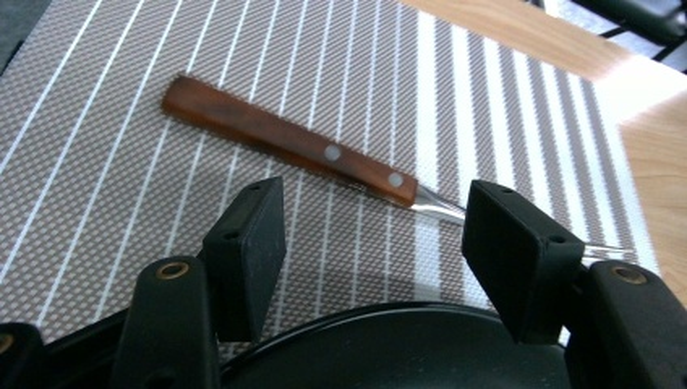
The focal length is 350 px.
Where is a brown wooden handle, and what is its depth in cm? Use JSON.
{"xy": [201, 106], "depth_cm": 12.6}
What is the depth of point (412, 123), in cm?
16.7
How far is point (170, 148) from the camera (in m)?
0.125
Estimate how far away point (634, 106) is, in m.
0.246
